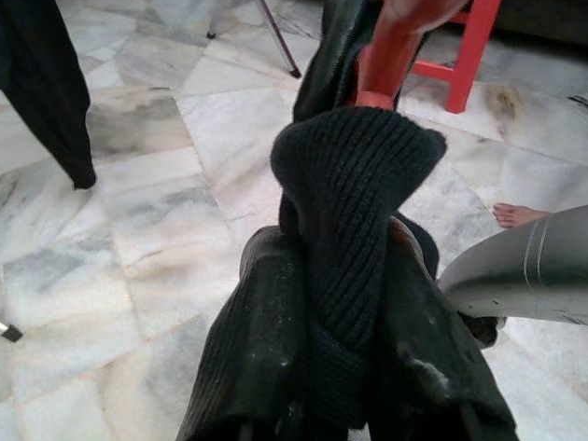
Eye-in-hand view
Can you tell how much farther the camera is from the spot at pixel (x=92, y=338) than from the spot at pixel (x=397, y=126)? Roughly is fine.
About 0.74 m.

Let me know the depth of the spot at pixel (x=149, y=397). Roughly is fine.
About 0.74 m.

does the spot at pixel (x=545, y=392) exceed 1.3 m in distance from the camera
No.

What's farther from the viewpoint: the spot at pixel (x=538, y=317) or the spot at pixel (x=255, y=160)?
The spot at pixel (x=255, y=160).

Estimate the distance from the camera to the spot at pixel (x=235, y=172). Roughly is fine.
About 1.03 m.

